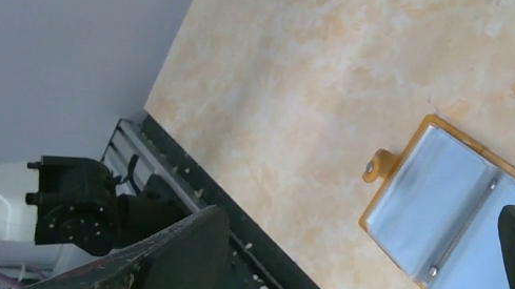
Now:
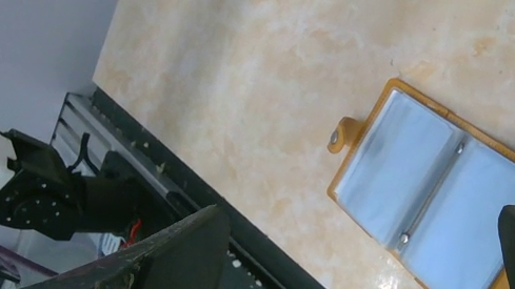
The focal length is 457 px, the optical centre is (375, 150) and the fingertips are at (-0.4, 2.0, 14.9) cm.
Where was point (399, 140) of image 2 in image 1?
[432, 173]
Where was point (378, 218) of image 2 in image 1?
[408, 249]
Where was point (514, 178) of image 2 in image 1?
out of view
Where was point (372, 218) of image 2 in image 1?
[402, 249]
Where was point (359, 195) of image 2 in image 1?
[390, 226]
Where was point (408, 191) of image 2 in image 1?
[439, 224]
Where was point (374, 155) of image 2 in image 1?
[407, 187]
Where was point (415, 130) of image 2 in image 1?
[449, 164]
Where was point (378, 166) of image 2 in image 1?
[411, 198]
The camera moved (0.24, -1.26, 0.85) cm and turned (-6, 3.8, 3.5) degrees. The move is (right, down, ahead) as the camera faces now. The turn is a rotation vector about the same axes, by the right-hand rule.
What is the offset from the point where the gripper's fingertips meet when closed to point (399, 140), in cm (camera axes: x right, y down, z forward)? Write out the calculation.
In image 1: (432, 173)
Lens distortion: small
With the camera's turn undone = (432, 173) rotated by (6, -3.8, -3.5) degrees = (401, 123)
Disparity in y = 123 - 140 = -17 px
Pixels from centre = 123 - 150 = -27 px
Depth = (focal length * move down - pixels from centre * move ahead) / disparity = (457 * (-1.26) - (-27) * 0.85) / (-17) = (-575.82 - (-22.95)) / (-17) = -552.87 / (-17) = 32.5 cm
Right of the camera = (x - centre x) * depth / focal length = (399 - 375) * 32.5 / 457 = 1.7 cm
Down from the camera = (y - centre y) * depth / focal length = (140 - 150) * 32.5 / 457 = -0.7 cm
From the fingertips = (right, down, depth) - fingertips = (1.7, -0.7, 32.5) - (-0.4, 2.0, 14.9) = (2.1, -2.7, 17.6) cm
Would the fingertips close on that exact spot? no
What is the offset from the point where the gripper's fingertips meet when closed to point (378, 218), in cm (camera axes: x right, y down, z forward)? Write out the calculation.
In image 1: (408, 249)
Lens distortion: small
With the camera's turn undone = (408, 249) rotated by (6, -3.8, -3.5) degrees = (382, 198)
Disparity in y = 198 - 218 = -20 px
Pixels from centre = 198 - 150 = 48 px
Depth = (focal length * move down - pixels from centre * move ahead) / disparity = (457 * (-1.26) - 48 * 0.85) / (-20) = (-575.82 - 40.8) / (-20) = -616.62 / (-20) = 30.8 cm
Right of the camera = (x - centre x) * depth / focal length = (378 - 375) * 30.8 / 457 = 0.2 cm
Down from the camera = (y - centre y) * depth / focal length = (218 - 150) * 30.8 / 457 = 4.6 cm
From the fingertips = (right, down, depth) - fingertips = (0.2, 4.6, 30.8) - (-0.4, 2.0, 14.9) = (0.6, 2.6, 15.9) cm
Would the fingertips close on that exact spot? no
